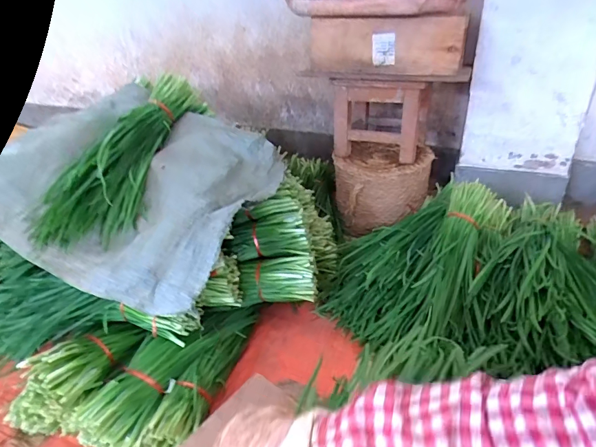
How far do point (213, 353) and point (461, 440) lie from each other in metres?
0.592

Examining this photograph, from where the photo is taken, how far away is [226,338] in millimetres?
834

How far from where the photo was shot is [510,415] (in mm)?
271

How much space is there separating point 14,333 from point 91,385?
178mm

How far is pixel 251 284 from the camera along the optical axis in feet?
2.843

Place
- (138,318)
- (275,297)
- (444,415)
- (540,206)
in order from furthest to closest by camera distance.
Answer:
(540,206) → (275,297) → (138,318) → (444,415)

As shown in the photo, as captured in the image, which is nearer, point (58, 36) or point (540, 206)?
point (540, 206)

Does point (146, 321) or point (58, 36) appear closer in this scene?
point (146, 321)

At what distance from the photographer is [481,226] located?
3.111 feet

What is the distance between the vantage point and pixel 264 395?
48.8 cm

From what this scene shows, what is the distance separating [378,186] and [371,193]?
1.12 inches

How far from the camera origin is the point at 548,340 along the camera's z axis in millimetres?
745

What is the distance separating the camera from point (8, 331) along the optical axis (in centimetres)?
73.4

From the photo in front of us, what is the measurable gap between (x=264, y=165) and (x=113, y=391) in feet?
1.737

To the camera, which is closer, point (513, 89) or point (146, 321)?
point (146, 321)

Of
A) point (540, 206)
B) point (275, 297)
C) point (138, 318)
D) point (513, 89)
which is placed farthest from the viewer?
point (513, 89)

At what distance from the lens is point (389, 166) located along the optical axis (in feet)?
3.596

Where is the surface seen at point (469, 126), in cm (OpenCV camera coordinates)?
(48.7, -27.4, 114.4)

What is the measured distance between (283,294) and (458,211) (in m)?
0.451

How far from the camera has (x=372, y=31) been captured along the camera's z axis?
949 mm

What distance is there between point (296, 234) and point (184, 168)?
0.906 feet

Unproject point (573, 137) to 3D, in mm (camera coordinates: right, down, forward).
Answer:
(711, -223, 1040)

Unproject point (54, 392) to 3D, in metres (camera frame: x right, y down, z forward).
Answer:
(-0.394, 0.273, 0.651)
